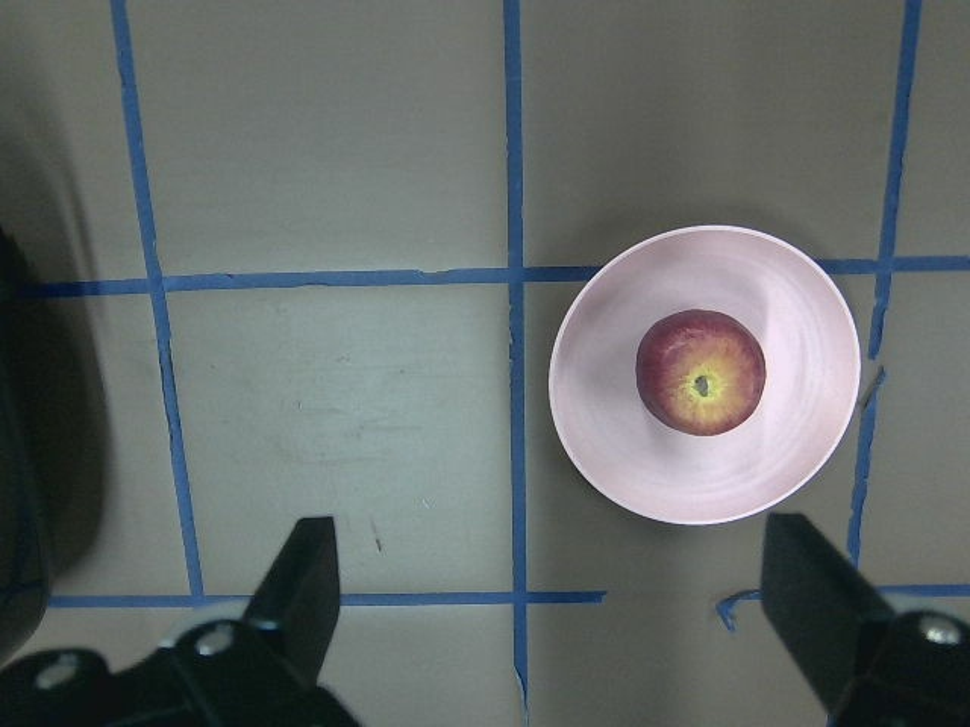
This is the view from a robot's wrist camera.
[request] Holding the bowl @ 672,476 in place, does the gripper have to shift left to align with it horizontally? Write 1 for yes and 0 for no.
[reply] 0
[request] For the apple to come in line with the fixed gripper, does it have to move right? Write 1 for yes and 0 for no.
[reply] 0
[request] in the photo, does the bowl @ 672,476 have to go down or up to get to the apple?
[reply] Up
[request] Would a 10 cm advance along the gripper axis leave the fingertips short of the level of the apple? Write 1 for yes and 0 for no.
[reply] 1
